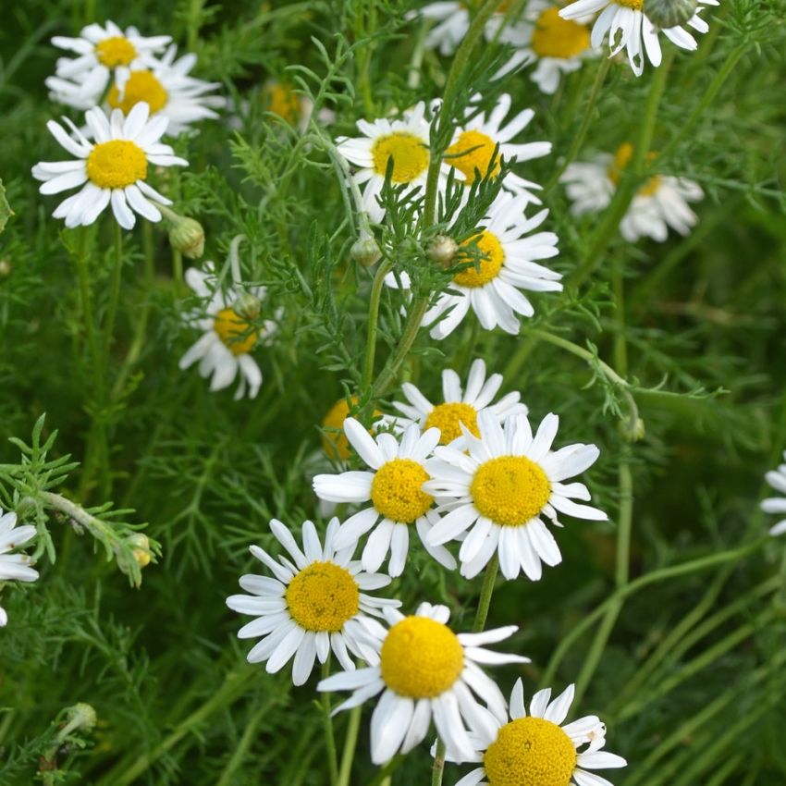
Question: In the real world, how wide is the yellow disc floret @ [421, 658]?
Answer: 1.0 centimetres

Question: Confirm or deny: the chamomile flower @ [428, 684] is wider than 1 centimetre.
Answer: Yes

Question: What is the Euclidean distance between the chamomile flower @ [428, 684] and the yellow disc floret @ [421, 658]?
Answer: 0.3 centimetres

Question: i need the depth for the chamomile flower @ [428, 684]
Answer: 20.6 centimetres

